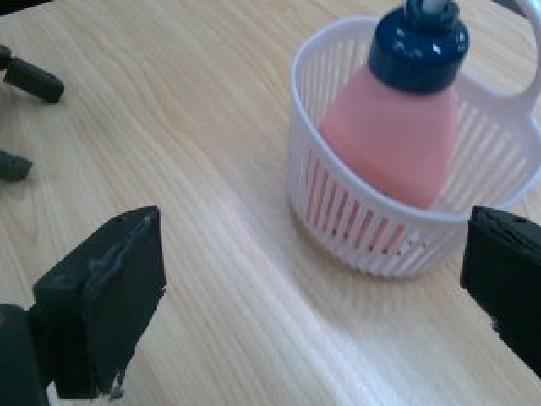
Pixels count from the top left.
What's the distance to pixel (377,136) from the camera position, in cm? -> 16.2 cm
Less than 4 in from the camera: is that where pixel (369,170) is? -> No
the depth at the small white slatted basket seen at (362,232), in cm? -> 18.4 cm
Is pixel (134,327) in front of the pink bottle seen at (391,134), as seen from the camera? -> Yes
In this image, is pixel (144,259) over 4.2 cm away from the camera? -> Yes
